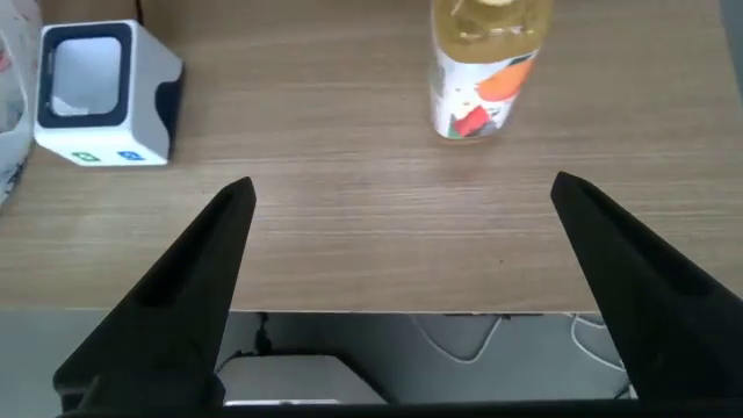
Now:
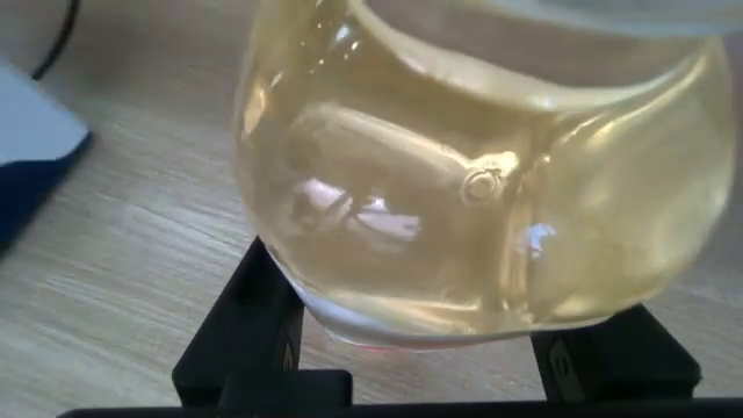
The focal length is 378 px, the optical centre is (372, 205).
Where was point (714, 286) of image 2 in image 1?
[561, 18]
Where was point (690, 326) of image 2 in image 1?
[548, 45]
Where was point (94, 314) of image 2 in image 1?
[232, 152]
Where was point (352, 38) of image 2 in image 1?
out of view
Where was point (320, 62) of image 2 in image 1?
out of view
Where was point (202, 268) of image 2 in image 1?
[275, 113]
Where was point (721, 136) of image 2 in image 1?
out of view
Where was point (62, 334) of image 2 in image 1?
[222, 166]
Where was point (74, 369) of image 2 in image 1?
[237, 176]
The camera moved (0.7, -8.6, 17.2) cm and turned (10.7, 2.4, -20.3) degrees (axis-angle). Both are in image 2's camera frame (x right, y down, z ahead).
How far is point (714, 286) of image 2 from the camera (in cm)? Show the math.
Match in image 1: (561, 18)
Lens distortion: small
Without the rotation = (561, 18) rotated by (-10.7, -2.4, 20.3) degrees = (569, 168)
Parallax in x = 569 - 714 = -145 px
Pixels from centre = 569 - 372 = 197 px
Depth = (focal length * move right - pixels from centre * move ahead) / parallax = (378 * 0.7 - 197 * 17.2) / (-145) = (264.6 - 3388.4) / (-145) = -3123.8 / (-145) = 21.5 cm
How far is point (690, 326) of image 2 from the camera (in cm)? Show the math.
Match in image 1: (548, 45)
Lens distortion: small
Without the rotation = (548, 45) rotated by (-10.7, -2.4, 20.3) degrees = (552, 186)
Parallax in y = 186 - 326 = -140 px
Pixels from centre = 186 - 205 = -19 px
Depth = (focal length * move down - pixels from centre * move ahead) / parallax = (378 * (-8.6) - (-19) * 17.2) / (-140) = (-3250.8 - (-326.8)) / (-140) = -2924 / (-140) = 20.9 cm
